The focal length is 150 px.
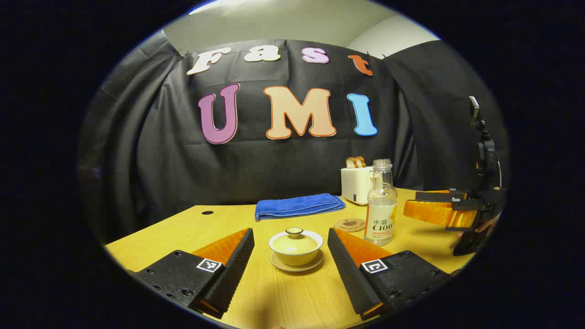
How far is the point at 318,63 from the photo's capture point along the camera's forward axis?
675 mm

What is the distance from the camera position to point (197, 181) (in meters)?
0.636

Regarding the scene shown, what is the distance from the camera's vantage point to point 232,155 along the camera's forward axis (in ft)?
2.160

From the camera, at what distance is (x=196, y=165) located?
62.8cm

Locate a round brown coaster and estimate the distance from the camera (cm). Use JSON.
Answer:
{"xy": [349, 225], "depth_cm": 33.3}

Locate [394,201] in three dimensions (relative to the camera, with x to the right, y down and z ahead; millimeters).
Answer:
(168, 65, 192)

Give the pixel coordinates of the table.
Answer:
(273, 297)

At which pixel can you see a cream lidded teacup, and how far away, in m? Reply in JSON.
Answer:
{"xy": [295, 246], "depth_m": 0.173}

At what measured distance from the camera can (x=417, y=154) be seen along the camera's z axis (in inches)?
21.68

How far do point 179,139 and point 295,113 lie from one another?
2.037ft

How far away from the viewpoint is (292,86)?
66.4cm

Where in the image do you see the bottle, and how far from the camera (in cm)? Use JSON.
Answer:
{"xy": [380, 204], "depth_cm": 20.1}

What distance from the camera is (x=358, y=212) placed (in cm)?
43.3

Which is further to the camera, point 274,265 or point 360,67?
point 360,67

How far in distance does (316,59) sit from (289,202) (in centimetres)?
95.8

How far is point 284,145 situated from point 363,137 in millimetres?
417

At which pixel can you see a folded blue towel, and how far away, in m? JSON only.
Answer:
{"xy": [300, 206], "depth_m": 0.543}

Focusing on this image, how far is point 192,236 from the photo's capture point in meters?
0.288

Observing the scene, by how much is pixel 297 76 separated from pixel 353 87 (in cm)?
33.3

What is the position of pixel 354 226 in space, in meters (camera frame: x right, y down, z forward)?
(0.156, 0.171, 0.315)

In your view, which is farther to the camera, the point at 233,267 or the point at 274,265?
the point at 274,265

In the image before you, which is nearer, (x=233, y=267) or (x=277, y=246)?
(x=233, y=267)
